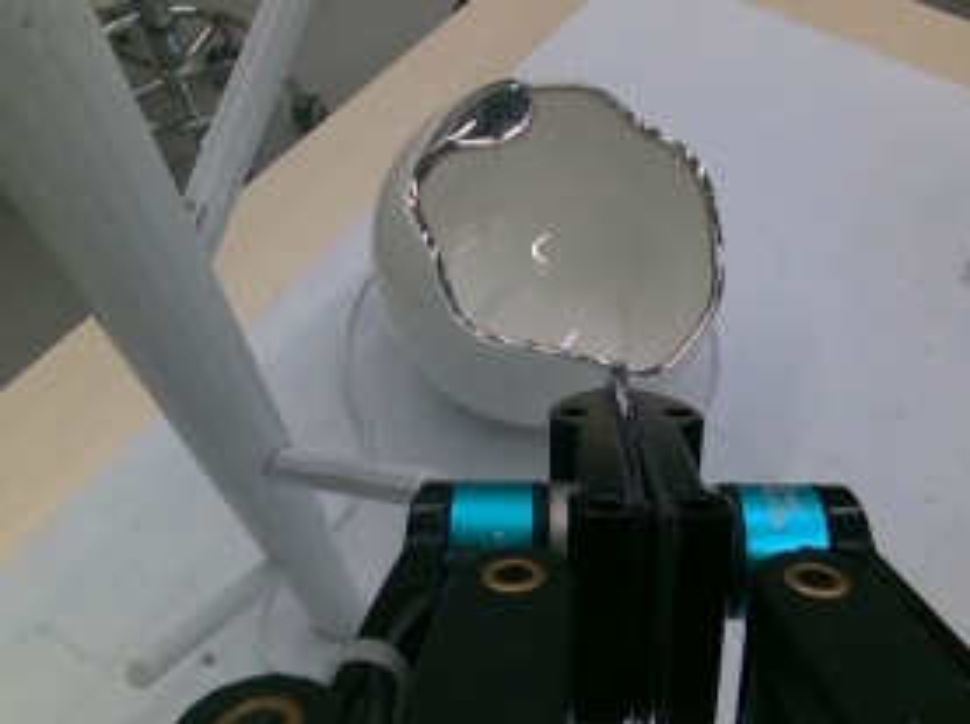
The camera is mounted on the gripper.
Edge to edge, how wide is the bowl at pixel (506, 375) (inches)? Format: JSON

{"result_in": 5.3}

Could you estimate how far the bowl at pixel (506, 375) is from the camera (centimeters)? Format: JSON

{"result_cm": 25.6}

